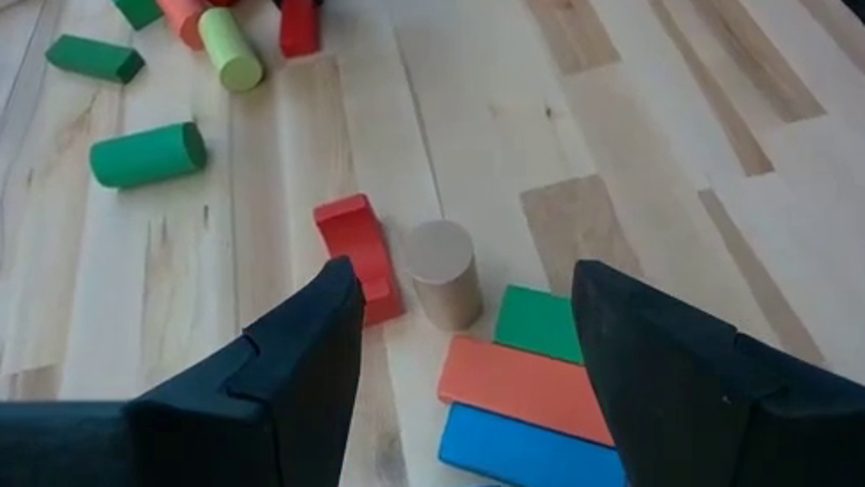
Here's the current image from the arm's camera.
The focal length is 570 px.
<question>How far sideways must you move the gripper to be aligned with the small blue block at (544, 461), in centimetres?</question>
<answer>right by 4.3 cm</answer>
<question>How far away does the wooden cylinder at (438, 246) sit from the point where this was shot, in centimetres?</question>
<answer>24.4 cm</answer>
<question>Would the hand remain short of the small blue block at (544, 461) following a 6 cm forward move along its axis? Reply YES or NO.</question>
<answer>YES</answer>
<question>aligned with the wooden cylinder at (438, 246) within 2 cm? Reply YES or NO.</question>
<answer>NO</answer>
<question>vertical distance from gripper axis to the small blue block at (544, 461) (end-effector frame), in centimetres?</question>
<answer>down by 12.9 cm</answer>
